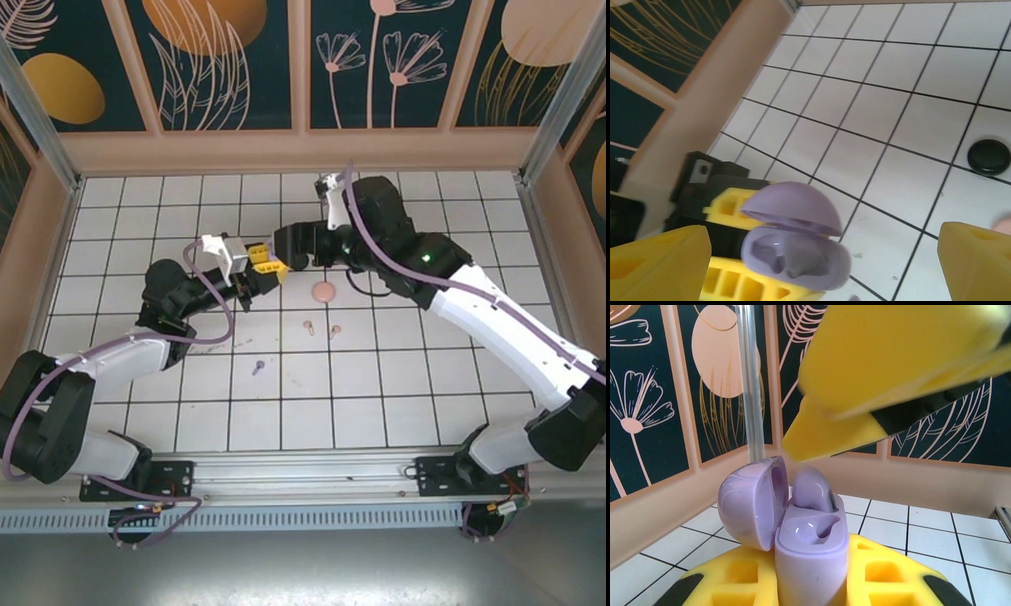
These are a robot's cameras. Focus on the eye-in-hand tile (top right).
Could you estimate how far the black case at (989, 157) is from the camera?
a) 68.6 cm
b) 34.5 cm
Answer:
b)
Is the black case at (989, 157) to the gripper's left or to its right?
a) right
b) left
Answer:
a)
